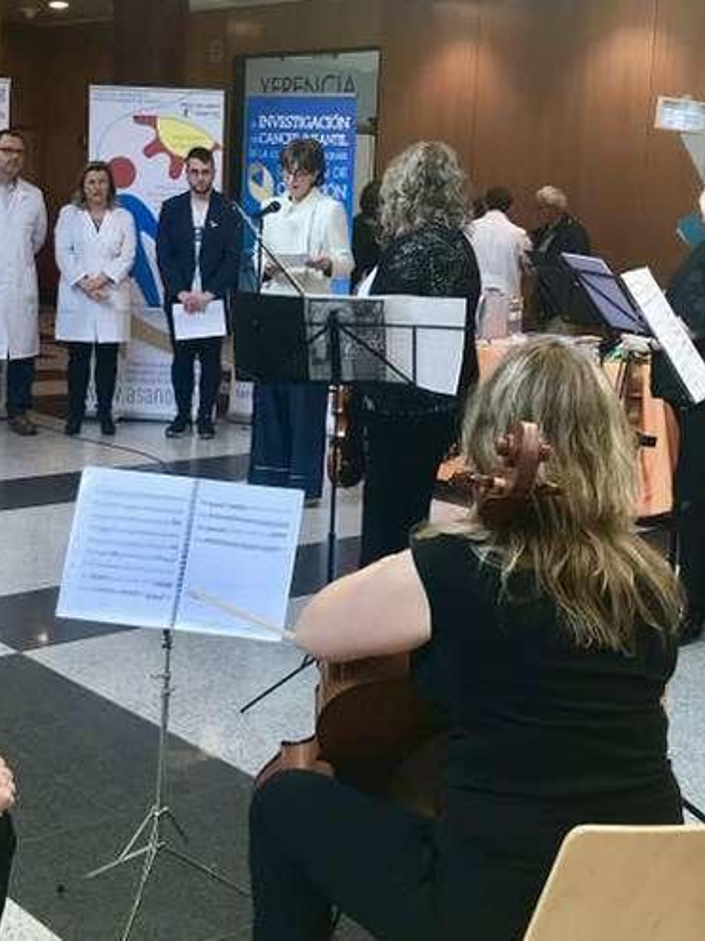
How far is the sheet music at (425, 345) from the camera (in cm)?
401.4
